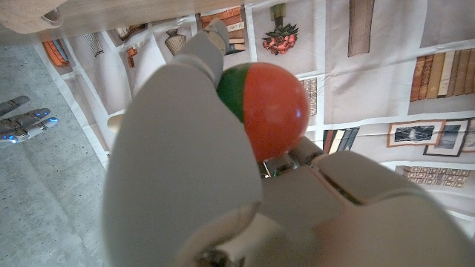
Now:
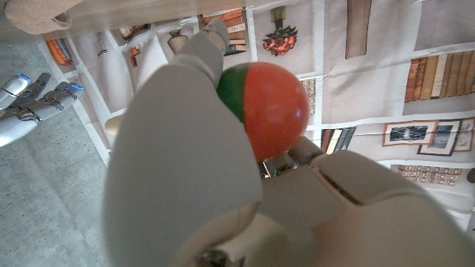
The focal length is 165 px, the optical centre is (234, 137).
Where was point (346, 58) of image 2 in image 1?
[349, 56]
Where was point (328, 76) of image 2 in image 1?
[330, 75]
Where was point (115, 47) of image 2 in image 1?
[112, 48]
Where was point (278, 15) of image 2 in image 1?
[278, 12]
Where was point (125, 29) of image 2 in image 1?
[121, 29]
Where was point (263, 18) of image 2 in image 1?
[263, 16]
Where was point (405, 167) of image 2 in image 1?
[411, 169]
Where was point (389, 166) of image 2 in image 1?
[393, 167]
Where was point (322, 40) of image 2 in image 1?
[324, 38]
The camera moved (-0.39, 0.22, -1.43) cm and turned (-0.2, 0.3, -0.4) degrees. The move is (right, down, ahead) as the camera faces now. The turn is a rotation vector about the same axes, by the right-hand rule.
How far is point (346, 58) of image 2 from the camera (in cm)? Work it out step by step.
Same point in image 1: (349, 56)
Lens distortion: small, but non-square pixels can throw off triangulation
Depth: about 45.7 cm
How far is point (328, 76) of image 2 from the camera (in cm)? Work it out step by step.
Same point in image 1: (330, 75)
Lens distortion: small
Corrected for the turn = (330, 75) rotated by (0.2, -0.3, 0.4) degrees = (329, 75)
Parallax in x = 329 - 328 = 1 px, too small to triangulate
Depth: about 48.4 cm
